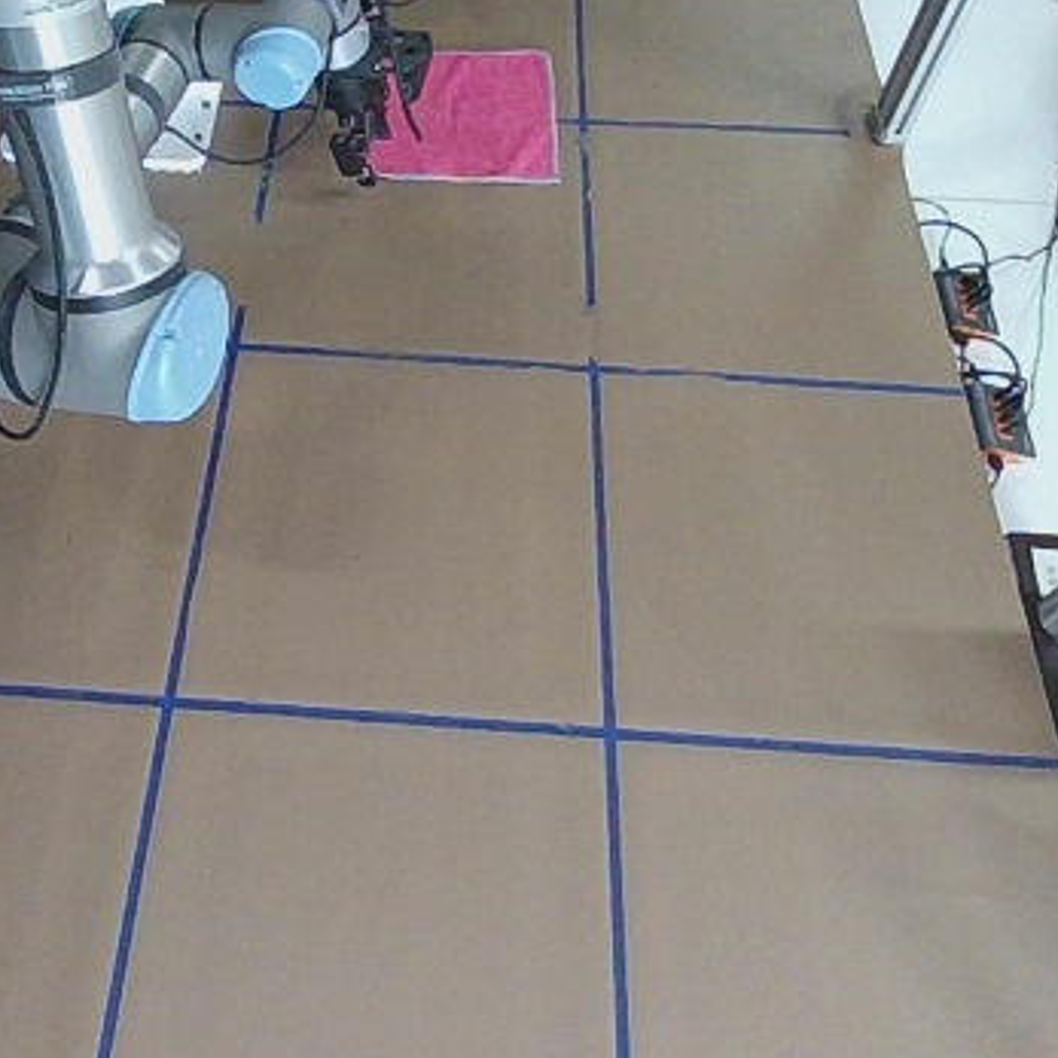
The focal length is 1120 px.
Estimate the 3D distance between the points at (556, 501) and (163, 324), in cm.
50.1
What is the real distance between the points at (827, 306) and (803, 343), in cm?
6.2
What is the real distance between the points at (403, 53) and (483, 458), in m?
0.447
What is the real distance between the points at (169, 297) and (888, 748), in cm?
74.3
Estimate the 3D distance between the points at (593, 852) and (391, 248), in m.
0.703
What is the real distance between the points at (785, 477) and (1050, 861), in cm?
40.3
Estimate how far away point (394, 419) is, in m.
1.195
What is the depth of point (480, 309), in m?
1.282
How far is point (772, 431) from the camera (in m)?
1.187
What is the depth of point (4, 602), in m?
1.074
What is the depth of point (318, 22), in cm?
109.2
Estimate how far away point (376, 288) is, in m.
1.299
